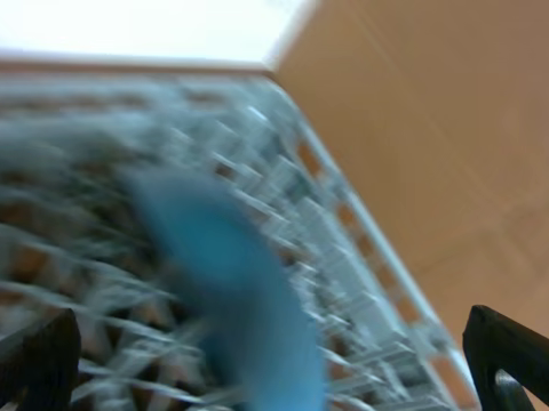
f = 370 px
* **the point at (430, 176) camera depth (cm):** 49.3
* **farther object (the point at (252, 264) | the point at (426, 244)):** point at (426, 244)
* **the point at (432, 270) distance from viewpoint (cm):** 51.7
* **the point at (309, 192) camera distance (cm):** 45.1
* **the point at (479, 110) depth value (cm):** 43.3
